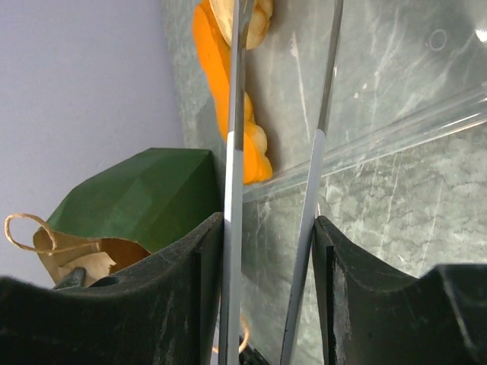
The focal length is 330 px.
### How far does the bag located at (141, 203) sit from the gripper fingertips (inches)? Answer in JSON.
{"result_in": 11.9}

